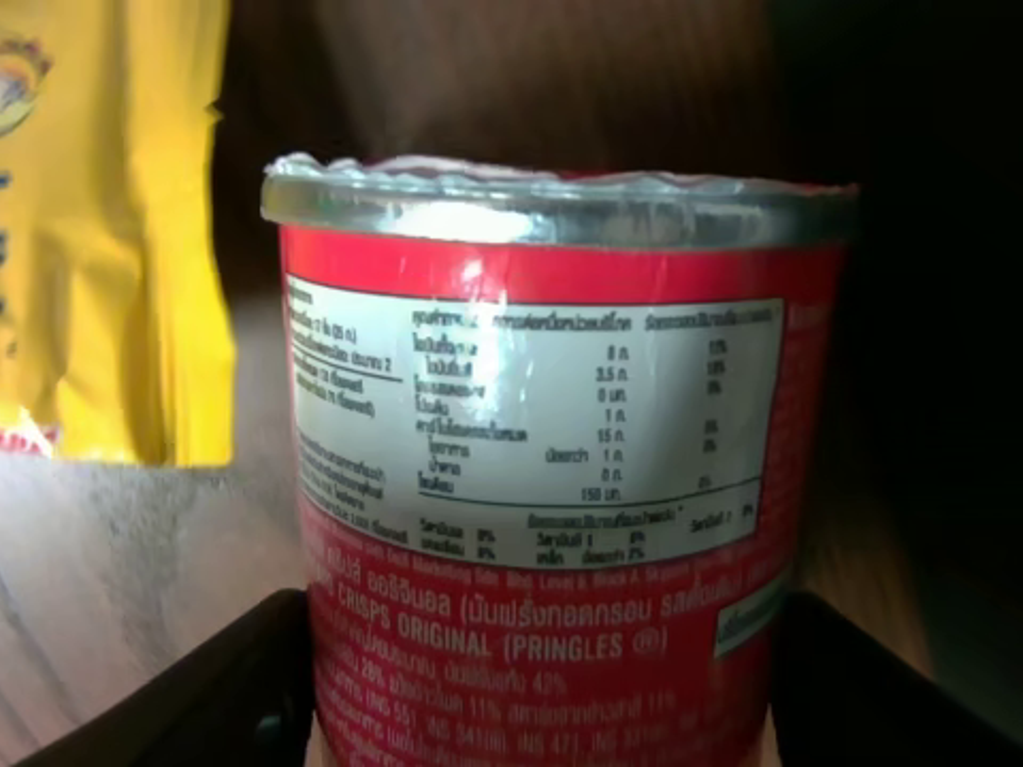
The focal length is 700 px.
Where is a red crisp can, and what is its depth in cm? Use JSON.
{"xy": [559, 331], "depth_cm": 5.9}
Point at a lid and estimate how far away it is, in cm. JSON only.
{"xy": [431, 199], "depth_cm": 5.8}
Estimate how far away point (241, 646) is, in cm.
7.6
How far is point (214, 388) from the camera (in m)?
0.080
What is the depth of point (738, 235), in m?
0.060
